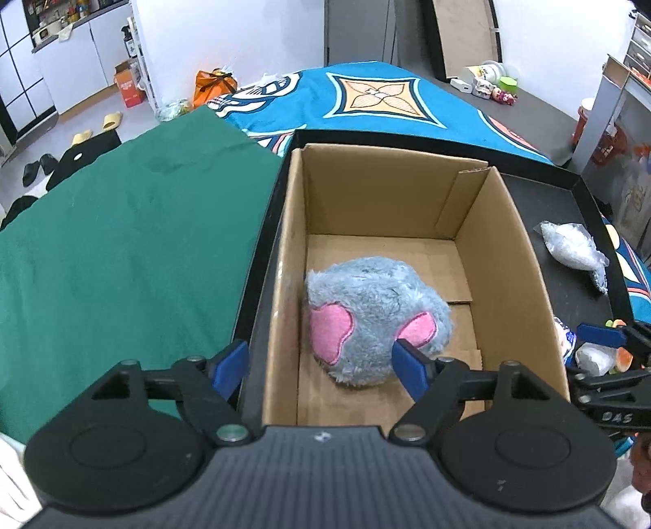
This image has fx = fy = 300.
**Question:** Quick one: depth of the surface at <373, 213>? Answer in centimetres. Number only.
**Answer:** 24.8

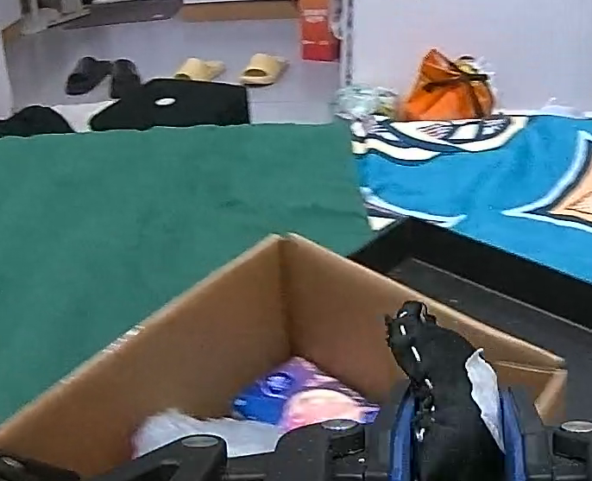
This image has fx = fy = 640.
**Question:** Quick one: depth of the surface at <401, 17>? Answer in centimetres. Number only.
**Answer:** 150.8

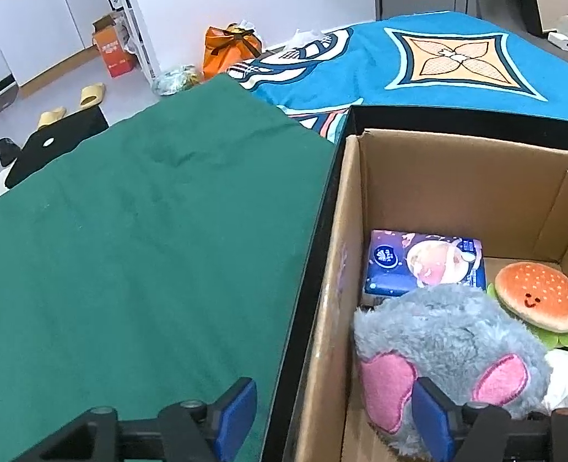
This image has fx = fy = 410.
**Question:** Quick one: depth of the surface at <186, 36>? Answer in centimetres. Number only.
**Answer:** 132.3

